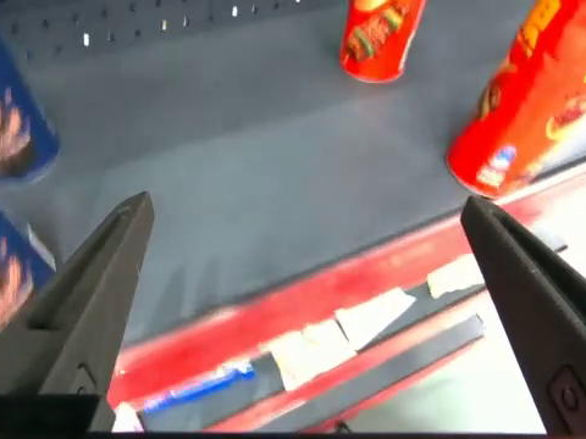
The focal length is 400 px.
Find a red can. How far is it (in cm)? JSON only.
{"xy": [382, 22], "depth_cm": 33.5}
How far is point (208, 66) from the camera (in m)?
0.38
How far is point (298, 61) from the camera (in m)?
0.39
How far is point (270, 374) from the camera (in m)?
0.61
